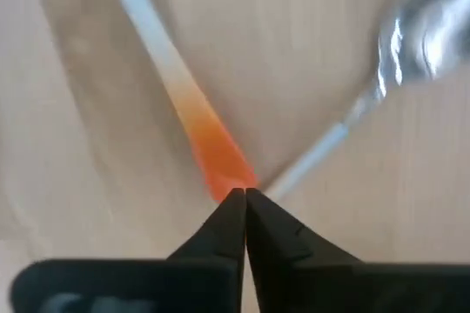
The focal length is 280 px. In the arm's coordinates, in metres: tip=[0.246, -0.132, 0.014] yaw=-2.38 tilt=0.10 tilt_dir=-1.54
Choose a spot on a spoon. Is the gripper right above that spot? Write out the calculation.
Spoon: at (433, 29)
Spot straight below the gripper: (238, 183)
Offset right in the picture: about 0.080 m
Offset up in the picture: about 0.066 m
Picture right, in the arm's axes = (cos(yaw), sin(yaw)) = (cos(-2.38), sin(-2.38)) = (-0.724, -0.690)
Picture up, in the arm's axes = (-sin(yaw), cos(yaw)) = (0.690, -0.724)
Move = offset right * picture right + offset up * picture up = 0.080 * (-0.724, -0.690) + 0.066 * (0.690, -0.724) = (-0.012, -0.103) m
Goal = tip + move = (0.246, -0.132) + (-0.012, -0.103) = (0.234, -0.235) m
Distance to move = sqrt((-0.012)^2 + (-0.103)^2) = 0.104 m
Lined up (within 0.02 m)? 0.104 >= 0.02, so no
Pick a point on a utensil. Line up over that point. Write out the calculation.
Utensil: at (225, 169)
Spot straight below the gripper: (238, 183)
Offset right in the picture: about -0.006 m
Offset up in the picture: about 0.007 m
Picture right, in the arm's axes = (cos(yaw), sin(yaw)) = (cos(-2.38), sin(-2.38)) = (-0.724, -0.690)
Picture up, in the arm's axes = (-sin(yaw), cos(yaw)) = (0.690, -0.724)
Move = offset right * picture right + offset up * picture up = -0.006 * (-0.724, -0.690) + 0.007 * (0.690, -0.724) = (0.009, -0.001) m
Goal = tip + move = (0.246, -0.132) + (0.009, -0.001) = (0.255, -0.133) m
Distance to move = sqrt(0.009^2 + (-0.001)^2) = 0.009 m
Lined up already (within 0.02 m)? 0.009 < 0.02, so yes
